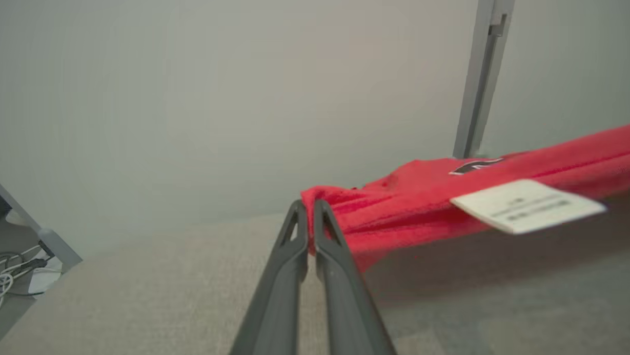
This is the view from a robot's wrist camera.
Question: How far off is the point at column 395, row 269 from the point at column 455, row 296, in mm? Reply in plain English.
Answer: distance from the point at column 455, row 296 to the point at column 395, row 269 is roughly 47 millimeters

Question: Now determine: the point at column 81, row 280 or the point at column 96, row 12, which is farther from the camera? Reply in plain English.
Answer: Of the point at column 81, row 280 and the point at column 96, row 12, the more distant from the viewpoint is the point at column 96, row 12.

Question: How far is it from the point at column 322, row 37 over to the point at column 96, row 12, in mm? Reply in plain English.
Answer: The vector from the point at column 322, row 37 to the point at column 96, row 12 has a length of 337 millimeters.

Question: Is the point at column 133, row 64 further away from the camera than the point at column 395, row 269? Return a boolean.
Answer: true

Question: Looking at this photo, what's the depth of the point at column 558, row 65, in mm? Reply in plain English.
Answer: In this image, the depth of the point at column 558, row 65 is roughly 460 millimeters.

Question: Is it the point at column 322, row 37 or the point at column 455, row 296 that's closer to the camera? Reply in plain English.
Answer: Weighing the point at column 322, row 37 against the point at column 455, row 296 for camera distance, the nearer is the point at column 455, row 296.

Question: Based on this photo, what's the distance between the point at column 558, row 65 and the point at column 81, row 280, in mm? Reply in plain English.
Answer: The straight-line distance between the point at column 558, row 65 and the point at column 81, row 280 is 813 millimeters.

